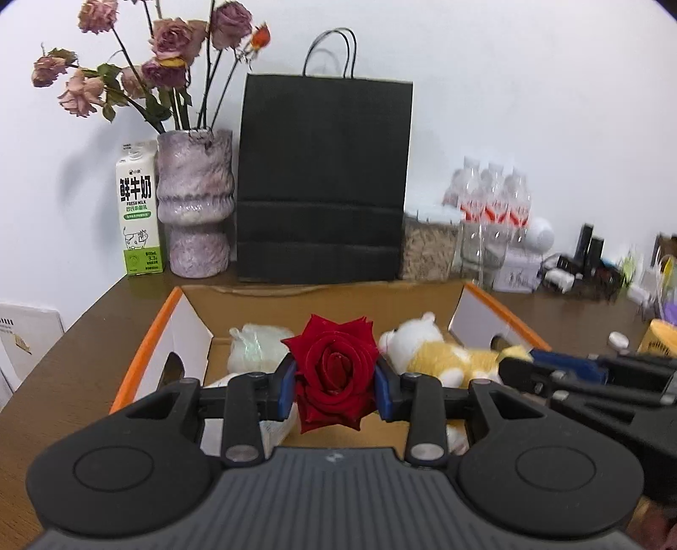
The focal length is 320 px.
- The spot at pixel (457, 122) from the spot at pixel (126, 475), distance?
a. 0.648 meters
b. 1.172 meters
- a
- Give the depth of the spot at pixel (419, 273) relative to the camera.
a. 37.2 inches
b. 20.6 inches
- b
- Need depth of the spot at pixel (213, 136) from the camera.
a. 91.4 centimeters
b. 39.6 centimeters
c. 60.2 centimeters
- b
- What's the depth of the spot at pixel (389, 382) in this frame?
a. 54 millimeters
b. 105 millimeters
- b
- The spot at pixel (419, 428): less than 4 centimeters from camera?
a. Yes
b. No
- b
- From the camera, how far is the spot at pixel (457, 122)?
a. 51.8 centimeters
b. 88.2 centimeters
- a
